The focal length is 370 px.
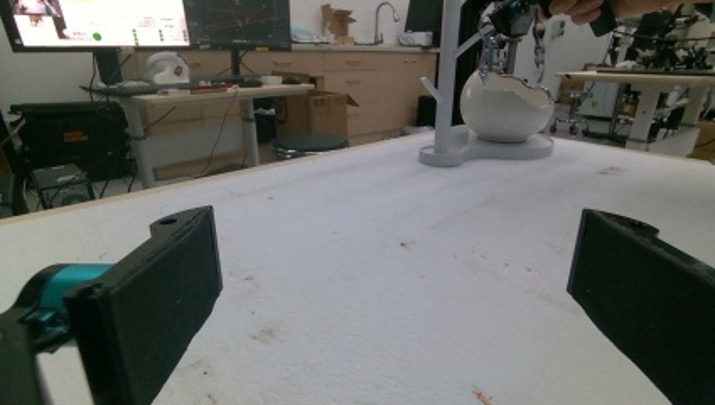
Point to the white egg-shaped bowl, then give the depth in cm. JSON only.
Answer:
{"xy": [505, 107], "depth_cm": 50.5}

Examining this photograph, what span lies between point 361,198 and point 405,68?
3093mm

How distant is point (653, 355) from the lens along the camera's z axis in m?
0.07

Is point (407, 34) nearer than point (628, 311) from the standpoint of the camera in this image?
No

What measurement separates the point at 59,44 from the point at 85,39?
82 mm

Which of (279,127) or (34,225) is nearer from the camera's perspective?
(34,225)

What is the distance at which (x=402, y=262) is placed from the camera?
0.822 ft

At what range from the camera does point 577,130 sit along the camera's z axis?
12.659 ft

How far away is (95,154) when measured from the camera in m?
2.00

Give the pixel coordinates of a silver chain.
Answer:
[538,39]

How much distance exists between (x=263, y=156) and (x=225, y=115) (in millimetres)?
363

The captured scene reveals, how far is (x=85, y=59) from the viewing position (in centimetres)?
229.2

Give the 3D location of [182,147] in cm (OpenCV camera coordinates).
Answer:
(-90.2, -27.8, 189.7)

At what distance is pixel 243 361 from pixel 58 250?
0.607 feet

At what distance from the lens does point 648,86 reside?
5.931ft

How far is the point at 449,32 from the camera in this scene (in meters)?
0.43

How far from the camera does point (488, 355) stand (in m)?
0.17

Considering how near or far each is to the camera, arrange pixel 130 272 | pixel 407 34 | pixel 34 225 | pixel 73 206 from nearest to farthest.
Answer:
1. pixel 130 272
2. pixel 34 225
3. pixel 73 206
4. pixel 407 34

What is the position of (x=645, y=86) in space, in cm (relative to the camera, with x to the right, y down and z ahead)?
(144.9, -57.2, 181.4)
